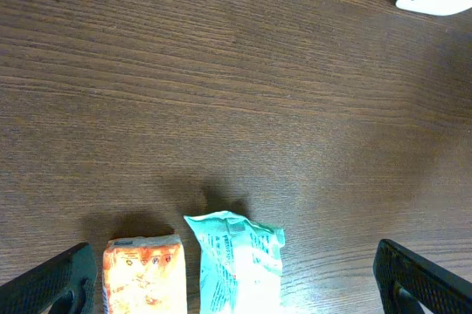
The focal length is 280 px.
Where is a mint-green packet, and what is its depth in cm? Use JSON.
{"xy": [240, 243], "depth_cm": 19.2}
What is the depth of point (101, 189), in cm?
20.0
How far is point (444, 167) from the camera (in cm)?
32.0
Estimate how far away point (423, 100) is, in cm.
29.8
